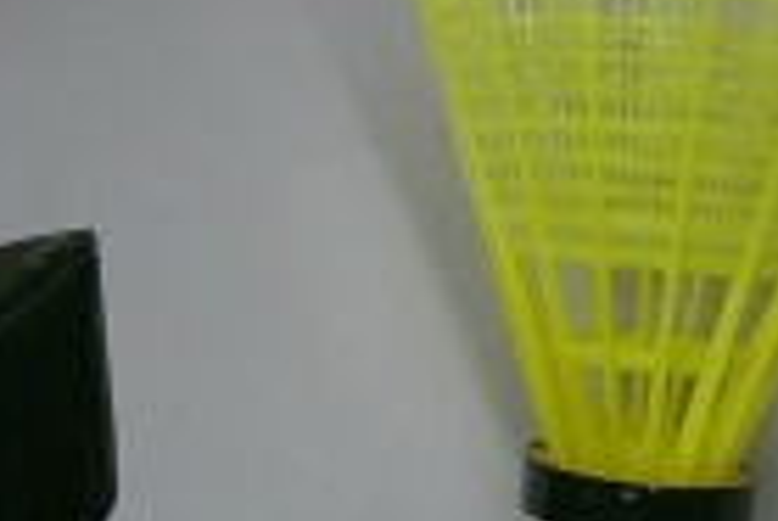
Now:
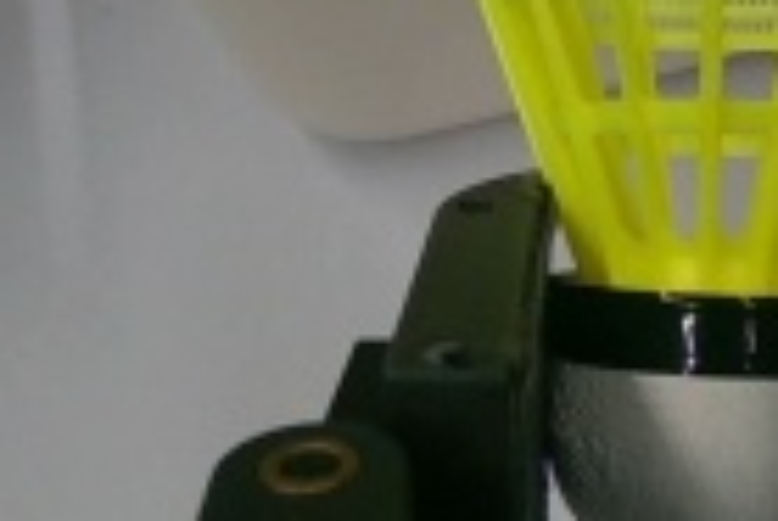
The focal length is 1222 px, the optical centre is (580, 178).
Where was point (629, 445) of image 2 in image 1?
moved
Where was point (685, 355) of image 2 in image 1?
moved
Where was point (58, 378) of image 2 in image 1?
out of view
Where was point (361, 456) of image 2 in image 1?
on the gripper
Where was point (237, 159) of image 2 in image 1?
out of view
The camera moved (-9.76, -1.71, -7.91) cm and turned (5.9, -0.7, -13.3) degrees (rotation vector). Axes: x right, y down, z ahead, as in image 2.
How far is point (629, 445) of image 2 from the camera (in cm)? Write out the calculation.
Same point in image 1: it moved, so can't triangulate
Estimated depth ≈ 8.9 cm
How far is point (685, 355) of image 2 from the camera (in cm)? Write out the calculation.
Same point in image 1: it moved, so can't triangulate
Estimated depth ≈ 8.8 cm
